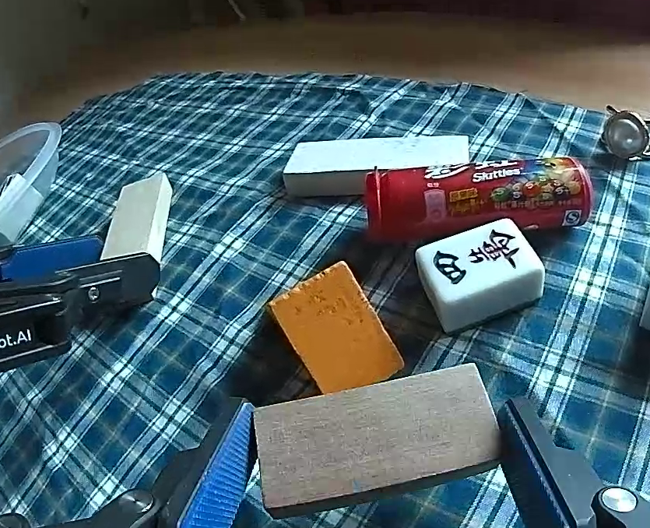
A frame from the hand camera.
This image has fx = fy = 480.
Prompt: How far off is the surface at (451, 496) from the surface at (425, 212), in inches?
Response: 4.0

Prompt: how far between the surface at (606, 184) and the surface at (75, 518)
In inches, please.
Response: 10.6

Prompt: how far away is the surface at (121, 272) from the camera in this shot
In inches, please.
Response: 7.6

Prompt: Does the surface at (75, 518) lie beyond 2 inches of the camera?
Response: Yes

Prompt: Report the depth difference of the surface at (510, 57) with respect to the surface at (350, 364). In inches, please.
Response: 6.5

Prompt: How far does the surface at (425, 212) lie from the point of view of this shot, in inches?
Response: 7.0

